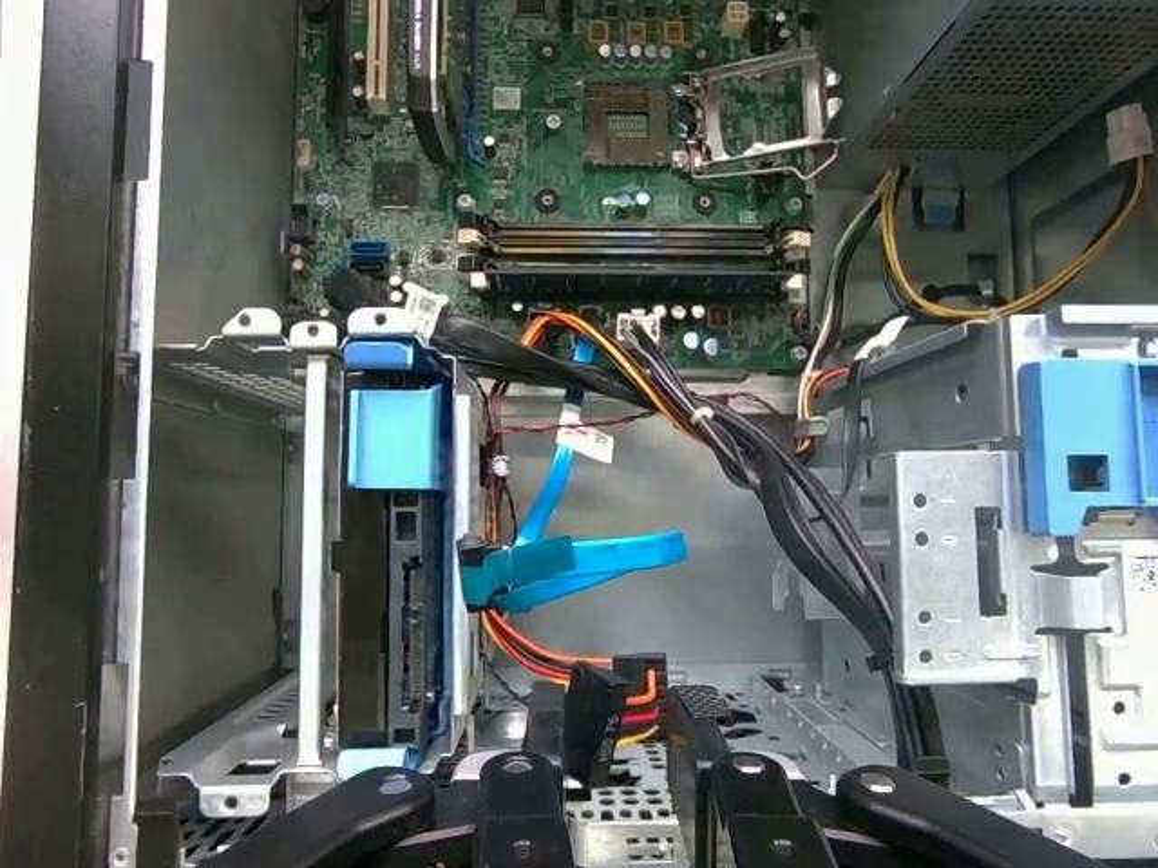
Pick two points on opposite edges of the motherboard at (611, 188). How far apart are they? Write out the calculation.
Real size ≈ 24.1 cm
Edge pixels: (295, 188), (806, 188)
Size in pixels = 806 - 295 = 511 px
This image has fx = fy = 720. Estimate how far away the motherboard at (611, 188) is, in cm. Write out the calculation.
Depth = focal length · real size / size in pixels = 720 · 24.1 / 511 = 34.0 cm
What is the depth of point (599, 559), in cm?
16.5
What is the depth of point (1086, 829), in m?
0.18
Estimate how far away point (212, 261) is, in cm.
23.7
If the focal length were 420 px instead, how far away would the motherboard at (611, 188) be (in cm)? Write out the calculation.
Depth = focal length · real size / size in pixels = 420 · 24.1 / 511 = 19.8 cm
